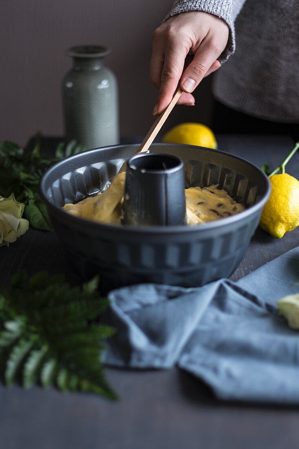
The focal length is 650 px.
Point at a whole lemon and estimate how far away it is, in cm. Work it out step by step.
Pixel: (191, 135)
Endpoints: (166, 133), (215, 137)
Span in the image = sqrt((215 - 166)^2 + (137 - 133)^2) = 49 px
Actual span: about 7.8 cm
Depth = focal length * actual span / span in the image = 650 * 7.8 / 49 = 103.5 cm
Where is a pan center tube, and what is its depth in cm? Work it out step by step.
Pixel: (154, 191)
Endpoints: (153, 225), (155, 153)
Span in the image = sqrt((155 - 153)^2 + (225 - 153)^2) = 72 px
Actual span: about 7.4 cm
Depth = focal length * actual span / span in the image = 650 * 7.4 / 72 = 66.8 cm
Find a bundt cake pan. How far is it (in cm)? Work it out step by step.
Pixel: (155, 242)
Endpoints: (51, 219), (258, 221)
Span in the image = sqrt((258 - 51)^2 + (221 - 219)^2) = 207 px
Actual span: about 20.7 cm
Depth = focal length * actual span / span in the image = 650 * 20.7 / 207 = 65.0 cm
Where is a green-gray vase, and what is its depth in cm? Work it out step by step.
Pixel: (91, 99)
Endpoints: (85, 45), (94, 147)
Span in the image = sqrt((94 - 85)^2 + (147 - 45)^2) = 102 px
Actual span: about 16.0 cm
Depth = focal length * actual span / span in the image = 650 * 16.0 / 102 = 102.0 cm
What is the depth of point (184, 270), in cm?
64.5
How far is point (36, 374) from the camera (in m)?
0.59
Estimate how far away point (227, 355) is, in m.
0.61
